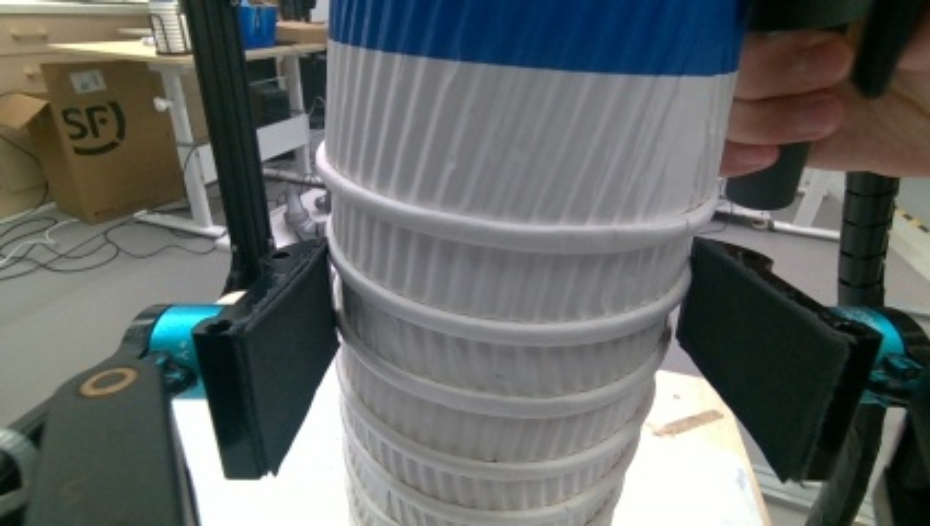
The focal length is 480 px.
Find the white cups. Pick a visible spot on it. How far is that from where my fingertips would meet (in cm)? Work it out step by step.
Where the fingertips would meet: at (509, 289), depth ≈ 11.2 cm
White cups: at (505, 272), depth ≈ 6.6 cm
Forward = object depth - fingertip depth = 6.6 - 11.2 = -4.6 cm
Right of the fingertips ≈ -0.5 cm
Down from the fingertips ≈ -0.5 cm
Total distance = sqrt(forward^2 + right^2 + down^2) = sqrt((-4.6)^2 + (-0.5)^2 + (-0.5)^2) = 4.7 cm
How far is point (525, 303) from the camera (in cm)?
6.8
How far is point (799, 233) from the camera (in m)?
2.413
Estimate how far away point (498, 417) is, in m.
0.078
